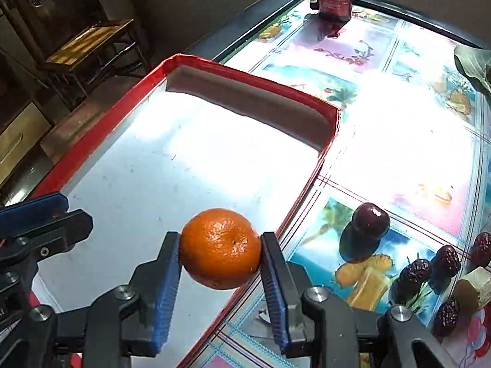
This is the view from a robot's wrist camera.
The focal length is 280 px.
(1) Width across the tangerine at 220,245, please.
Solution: 1.3 inches.
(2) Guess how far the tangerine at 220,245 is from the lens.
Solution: 4.2 inches.
